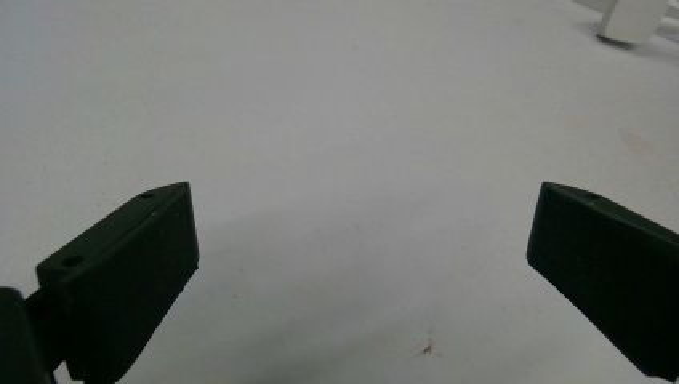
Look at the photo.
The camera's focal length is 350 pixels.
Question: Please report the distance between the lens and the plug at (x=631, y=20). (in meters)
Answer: 0.285 meters

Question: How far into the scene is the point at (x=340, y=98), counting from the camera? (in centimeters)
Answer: 20.3 centimeters

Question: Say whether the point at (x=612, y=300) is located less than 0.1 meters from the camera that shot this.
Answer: Yes

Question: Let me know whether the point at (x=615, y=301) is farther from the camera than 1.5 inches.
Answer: Yes

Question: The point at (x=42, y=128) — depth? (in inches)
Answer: 6.3 inches

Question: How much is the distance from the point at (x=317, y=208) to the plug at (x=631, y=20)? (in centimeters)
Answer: 31.9 centimeters

